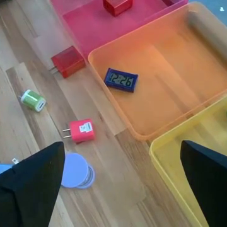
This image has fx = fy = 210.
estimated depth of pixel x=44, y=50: 18.0 inches
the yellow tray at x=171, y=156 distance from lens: 14.3 inches
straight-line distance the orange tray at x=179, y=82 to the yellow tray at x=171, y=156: 5.9 inches
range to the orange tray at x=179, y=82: 16.3 inches
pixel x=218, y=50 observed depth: 16.7 inches
